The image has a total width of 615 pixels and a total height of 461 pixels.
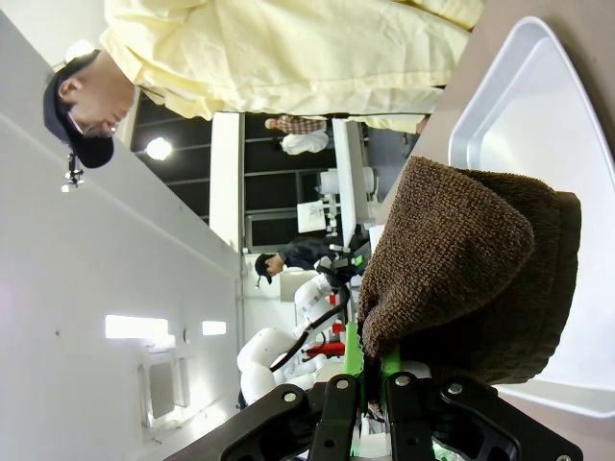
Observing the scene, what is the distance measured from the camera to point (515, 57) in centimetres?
28.5

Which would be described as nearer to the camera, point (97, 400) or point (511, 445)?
point (511, 445)

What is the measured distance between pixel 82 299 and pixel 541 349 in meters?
2.38

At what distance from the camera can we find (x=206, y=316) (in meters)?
4.23

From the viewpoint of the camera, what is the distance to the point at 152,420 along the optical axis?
2.49 metres

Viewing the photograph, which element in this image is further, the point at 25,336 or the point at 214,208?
the point at 214,208

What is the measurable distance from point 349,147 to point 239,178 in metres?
4.13

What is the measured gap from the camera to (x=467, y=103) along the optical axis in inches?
17.27

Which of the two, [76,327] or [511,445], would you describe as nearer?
[511,445]

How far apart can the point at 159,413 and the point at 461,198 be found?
10.687ft

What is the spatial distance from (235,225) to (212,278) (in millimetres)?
1392

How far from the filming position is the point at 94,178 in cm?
218.8

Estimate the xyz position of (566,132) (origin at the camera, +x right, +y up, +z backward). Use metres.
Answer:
(0.238, 0.098, -0.242)

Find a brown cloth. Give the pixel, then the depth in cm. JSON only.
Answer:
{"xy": [461, 270], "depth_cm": 9.9}

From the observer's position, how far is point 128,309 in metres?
2.50

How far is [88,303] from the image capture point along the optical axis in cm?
200.2

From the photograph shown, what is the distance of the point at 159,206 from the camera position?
10.664 feet

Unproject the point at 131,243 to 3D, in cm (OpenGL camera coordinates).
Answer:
(-141.7, -1.9, -267.1)
